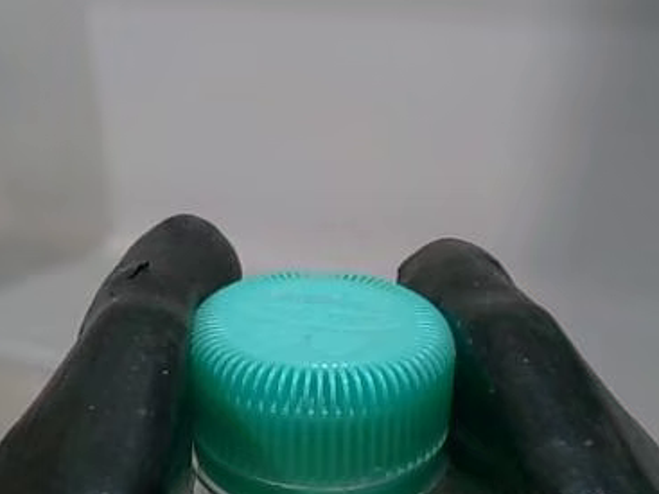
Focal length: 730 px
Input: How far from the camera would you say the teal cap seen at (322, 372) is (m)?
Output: Looks like 0.069 m.
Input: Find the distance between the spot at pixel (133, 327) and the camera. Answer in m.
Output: I'd estimate 0.070 m.
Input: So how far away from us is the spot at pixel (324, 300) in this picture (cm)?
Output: The camera is 8.3 cm from the spot at pixel (324, 300).
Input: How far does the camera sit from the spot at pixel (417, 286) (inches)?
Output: 3.6 in.
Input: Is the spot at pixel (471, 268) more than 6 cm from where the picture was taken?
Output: Yes
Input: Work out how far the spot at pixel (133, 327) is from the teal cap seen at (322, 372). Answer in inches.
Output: About 0.7 in.
